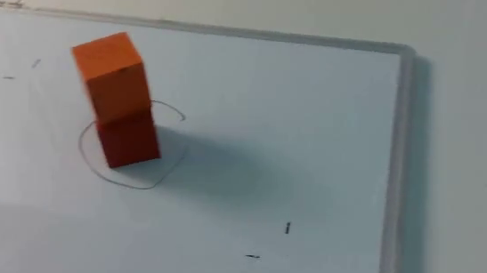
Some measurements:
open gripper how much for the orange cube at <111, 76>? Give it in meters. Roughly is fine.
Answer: 0.05 meters.
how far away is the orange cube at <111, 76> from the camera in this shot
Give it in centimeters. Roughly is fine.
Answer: 43 centimeters.
